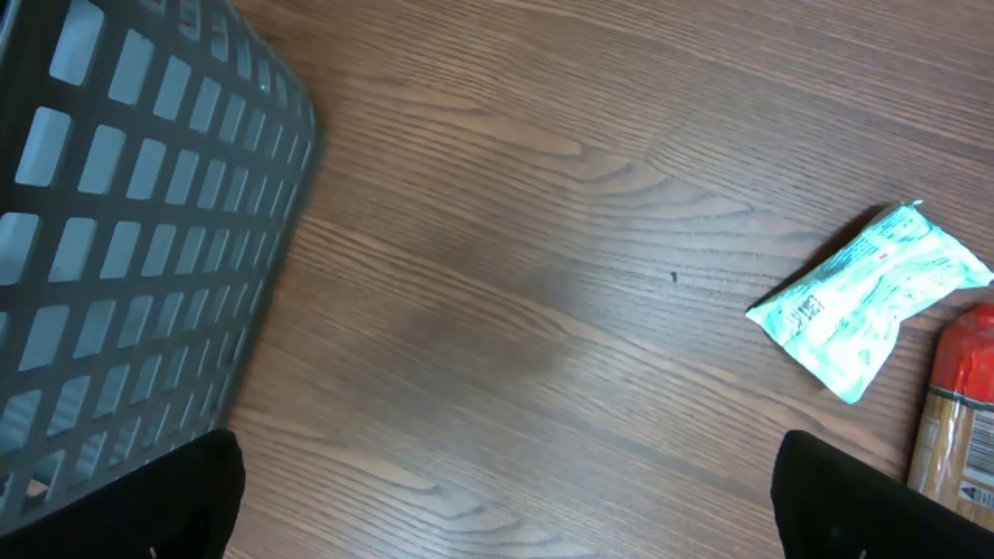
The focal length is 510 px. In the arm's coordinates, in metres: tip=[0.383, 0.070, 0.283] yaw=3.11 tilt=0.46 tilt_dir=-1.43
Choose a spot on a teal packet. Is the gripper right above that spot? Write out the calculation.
Teal packet: pixel (833, 317)
Where the gripper would land: (530, 323)
Offset right in the picture ≈ 0.206 m
Offset up in the picture ≈ 0.010 m
Picture right, in the arm's axes = (cos(yaw), sin(yaw)) = (cos(3.11), sin(3.11)) = (-1.000, 0.032)
Picture up, in the arm's axes = (-sin(yaw), cos(yaw)) = (-0.032, -1.000)
Move = offset right × picture right + offset up × picture up = 0.206 × (-1.000, 0.032) + 0.010 × (-0.032, -1.000) = (-0.206, -0.003) m
Goal = tip + move = (0.383, 0.070) + (-0.206, -0.003) = (0.177, 0.067) m
Distance to move = √((-0.206)² + (-0.003)²) = 0.206 m
Lined up (within 0.02 m)? 0.206 ≥ 0.02, so no
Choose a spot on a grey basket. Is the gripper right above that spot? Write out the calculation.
Grey basket: pixel (160, 129)
Where the gripper would land: (530, 323)
Offset right in the picture ≈ -0.158 m
Offset up in the picture ≈ 0.097 m
Picture right, in the arm's axes = (cos(yaw), sin(yaw)) = (cos(3.11), sin(3.11)) = (-1.000, 0.032)
Picture up, in the arm's axes = (-sin(yaw), cos(yaw)) = (-0.032, -1.000)
Move = offset right × picture right + offset up × picture up = -0.158 × (-1.000, 0.032) + 0.097 × (-0.032, -1.000) = (0.155, -0.102) m
Goal = tip + move = (0.383, 0.070) + (0.155, -0.102) = (0.538, -0.032) m
Distance to move = √(0.155² + (-0.102)²) = 0.186 m
Lined up (within 0.02 m)? 0.186 ≥ 0.02, so no
